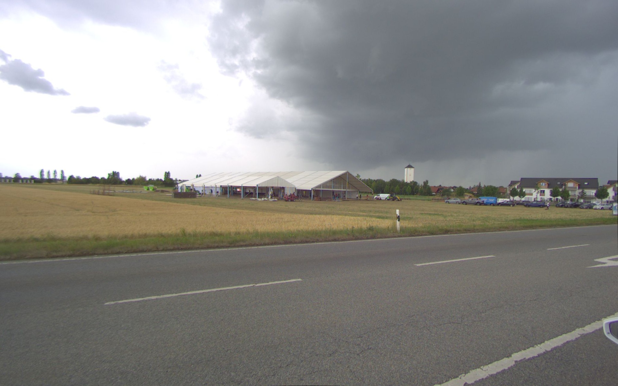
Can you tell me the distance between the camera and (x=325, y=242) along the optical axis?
397 inches

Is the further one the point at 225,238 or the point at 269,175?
the point at 269,175

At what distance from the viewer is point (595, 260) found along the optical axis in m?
7.86

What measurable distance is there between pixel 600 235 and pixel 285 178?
6409 cm

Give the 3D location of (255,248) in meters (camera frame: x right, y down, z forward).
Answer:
(-1.56, 1.40, 8.77)

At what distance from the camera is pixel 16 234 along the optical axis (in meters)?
9.85

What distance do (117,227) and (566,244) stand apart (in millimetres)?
15926

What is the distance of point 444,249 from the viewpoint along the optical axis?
29.6 ft

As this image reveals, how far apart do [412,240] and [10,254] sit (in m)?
10.9

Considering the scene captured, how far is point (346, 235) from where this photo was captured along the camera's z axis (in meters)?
11.5

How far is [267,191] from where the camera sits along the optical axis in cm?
7092

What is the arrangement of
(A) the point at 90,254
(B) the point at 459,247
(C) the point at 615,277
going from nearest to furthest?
1. (C) the point at 615,277
2. (A) the point at 90,254
3. (B) the point at 459,247

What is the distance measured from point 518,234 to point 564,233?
2527 millimetres

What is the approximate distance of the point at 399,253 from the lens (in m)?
8.28

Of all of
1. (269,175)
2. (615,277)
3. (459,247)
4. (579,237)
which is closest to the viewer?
(615,277)

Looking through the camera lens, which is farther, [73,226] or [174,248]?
[73,226]

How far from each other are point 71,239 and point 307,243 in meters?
6.64

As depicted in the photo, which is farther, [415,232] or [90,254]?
[415,232]

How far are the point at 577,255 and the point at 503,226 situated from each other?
28.1ft

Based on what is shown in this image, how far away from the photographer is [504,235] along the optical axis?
1272 cm

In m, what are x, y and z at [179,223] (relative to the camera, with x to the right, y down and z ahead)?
(-5.84, 1.20, 14.02)

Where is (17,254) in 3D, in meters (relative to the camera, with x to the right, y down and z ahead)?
(-6.57, 1.28, 7.10)

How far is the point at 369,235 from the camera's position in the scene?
1191 centimetres
